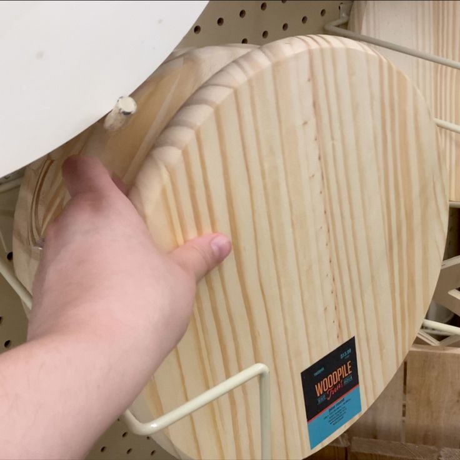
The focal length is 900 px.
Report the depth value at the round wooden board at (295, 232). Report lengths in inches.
25 in
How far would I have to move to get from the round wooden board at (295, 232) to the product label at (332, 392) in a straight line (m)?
0.14 m
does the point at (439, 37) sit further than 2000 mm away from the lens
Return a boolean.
false
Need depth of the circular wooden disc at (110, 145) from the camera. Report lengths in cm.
58 cm
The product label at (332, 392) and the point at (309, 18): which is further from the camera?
the point at (309, 18)
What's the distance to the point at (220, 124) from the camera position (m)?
0.56 m
